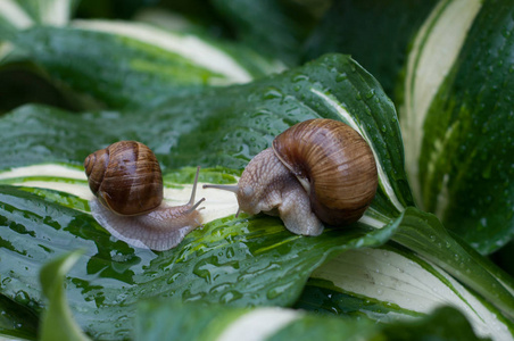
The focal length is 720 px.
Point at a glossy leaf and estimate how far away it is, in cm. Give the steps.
Position in the image: (137, 61)
Edge pixels: (11, 41), (280, 68)
Size in pixels = √((280 - 11)² + (68 - 41)²) = 270 px
Real size ≈ 13.0 cm
Depth = focal length × real size / size in pixels = 720 × 13.0 / 270 = 34.7 cm
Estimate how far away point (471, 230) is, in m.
0.283
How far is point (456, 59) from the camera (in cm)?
28.5
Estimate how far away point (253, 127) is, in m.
0.272
